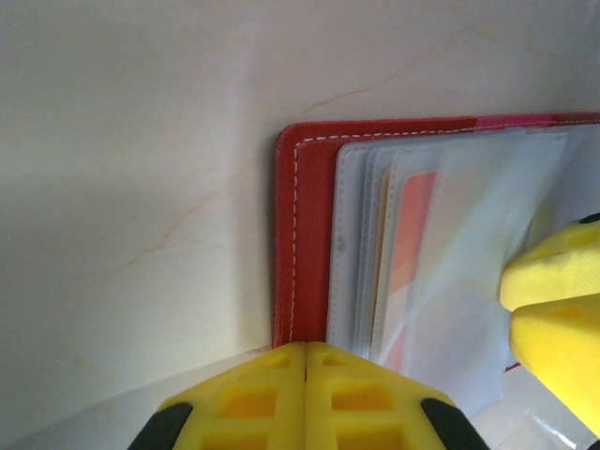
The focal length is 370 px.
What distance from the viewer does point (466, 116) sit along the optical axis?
0.329 feet

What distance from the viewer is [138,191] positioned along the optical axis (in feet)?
0.207

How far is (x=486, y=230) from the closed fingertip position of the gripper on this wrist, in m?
0.065

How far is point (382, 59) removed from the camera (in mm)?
81

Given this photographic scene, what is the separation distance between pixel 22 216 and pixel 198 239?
1.10 inches

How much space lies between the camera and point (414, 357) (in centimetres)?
11.1

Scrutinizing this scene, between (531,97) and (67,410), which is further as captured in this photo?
(531,97)

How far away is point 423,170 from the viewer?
86 millimetres

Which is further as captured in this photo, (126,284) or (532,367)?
(532,367)

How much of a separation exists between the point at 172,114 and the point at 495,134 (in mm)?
84

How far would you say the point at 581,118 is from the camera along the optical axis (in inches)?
5.13

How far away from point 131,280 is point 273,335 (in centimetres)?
3.6

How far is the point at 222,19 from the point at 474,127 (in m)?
0.071

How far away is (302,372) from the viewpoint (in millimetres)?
75

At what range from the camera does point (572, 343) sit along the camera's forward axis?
0.087 metres

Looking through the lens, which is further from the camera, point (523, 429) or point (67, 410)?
point (523, 429)

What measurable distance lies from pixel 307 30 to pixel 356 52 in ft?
0.042

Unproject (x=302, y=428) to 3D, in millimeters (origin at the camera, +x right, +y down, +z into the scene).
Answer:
(0, 32, 57)

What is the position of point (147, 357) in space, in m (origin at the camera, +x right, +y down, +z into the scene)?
(-0.031, 0.027, 0.074)

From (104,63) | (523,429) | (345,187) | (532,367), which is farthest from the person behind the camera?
(523,429)

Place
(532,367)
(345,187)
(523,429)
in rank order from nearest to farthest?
(345,187) < (532,367) < (523,429)

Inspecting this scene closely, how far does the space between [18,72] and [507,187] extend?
0.386 ft

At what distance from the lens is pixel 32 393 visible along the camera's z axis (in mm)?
64

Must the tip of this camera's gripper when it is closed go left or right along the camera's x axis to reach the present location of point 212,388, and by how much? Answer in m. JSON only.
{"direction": "left", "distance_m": 0.018}

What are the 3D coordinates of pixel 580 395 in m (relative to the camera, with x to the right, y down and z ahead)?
(0.067, 0.041, 0.087)

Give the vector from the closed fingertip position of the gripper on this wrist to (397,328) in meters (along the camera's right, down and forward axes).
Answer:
(0.025, -0.006, 0.008)

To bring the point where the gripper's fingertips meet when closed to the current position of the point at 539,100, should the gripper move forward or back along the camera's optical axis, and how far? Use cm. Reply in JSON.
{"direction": "forward", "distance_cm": 2.3}
